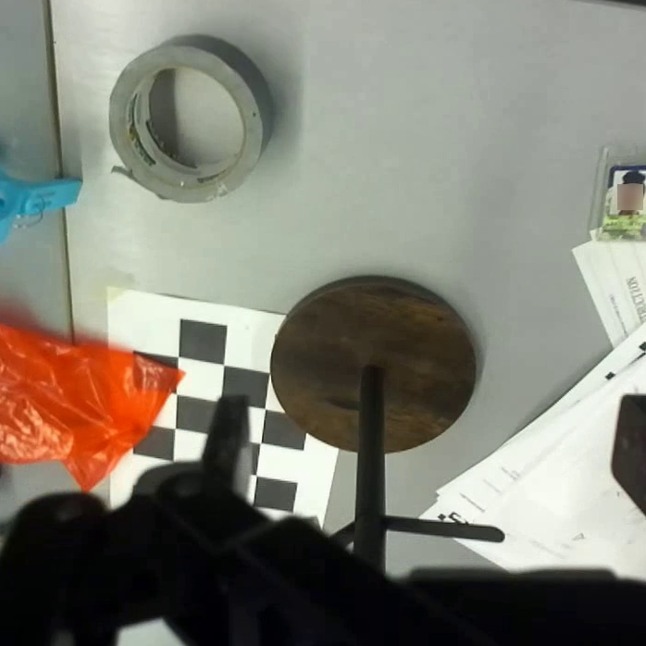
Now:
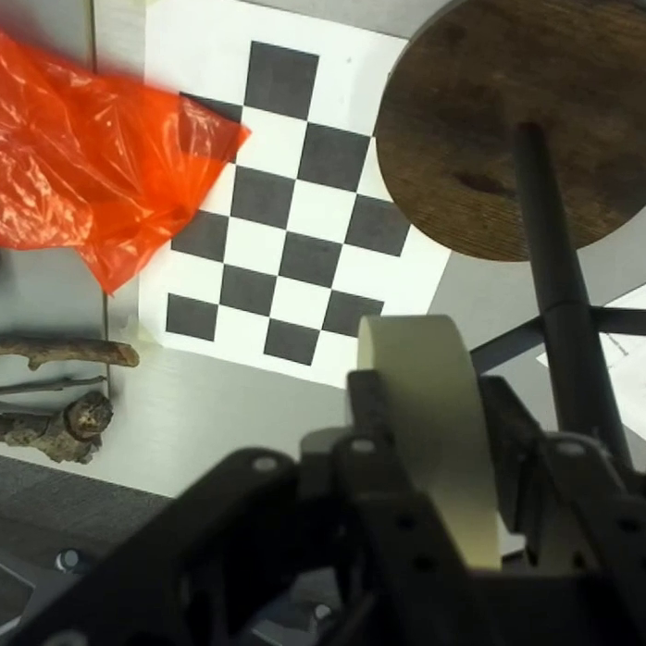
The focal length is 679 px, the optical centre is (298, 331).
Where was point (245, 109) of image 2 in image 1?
[180, 359]
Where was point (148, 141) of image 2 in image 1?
[112, 384]
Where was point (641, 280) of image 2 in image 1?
[479, 458]
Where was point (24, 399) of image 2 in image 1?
hidden
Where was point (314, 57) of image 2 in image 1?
[223, 327]
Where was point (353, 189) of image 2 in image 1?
[262, 406]
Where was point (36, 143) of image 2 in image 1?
[31, 392]
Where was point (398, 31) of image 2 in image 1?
[278, 310]
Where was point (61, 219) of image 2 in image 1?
[49, 441]
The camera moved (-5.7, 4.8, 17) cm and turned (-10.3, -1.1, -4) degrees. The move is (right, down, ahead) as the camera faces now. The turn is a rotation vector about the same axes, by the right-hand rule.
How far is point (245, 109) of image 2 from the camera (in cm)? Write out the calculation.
Match in image 1: (180, 359)
Lens distortion: small
Corrected for the turn = (180, 359) rotated by (10.3, 1.1, 4) degrees = (195, 229)
Disparity in y = 229 - 109 = 120 px
Pixels from centre = 229 - 331 = -102 px
Depth = (focal length * move down - pixels from centre * move ahead) / disparity = (679 * 4.8 - (-102) * 17) / 120 = (3259.2 - (-1734)) / 120 = 4993.2 / 120 = 41.6 cm
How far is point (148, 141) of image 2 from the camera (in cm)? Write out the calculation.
Match in image 1: (112, 384)
Lens distortion: small
Corrected for the turn = (112, 384) rotated by (10.3, 1.1, 4) degrees = (126, 249)
Disparity in y = 249 - 141 = 108 px
Pixels from centre = 249 - 331 = -82 px
Depth = (focal length * move down - pixels from centre * move ahead) / disparity = (679 * 4.8 - (-82) * 17) / 108 = (3259.2 - (-1394)) / 108 = 4653.2 / 108 = 43.1 cm
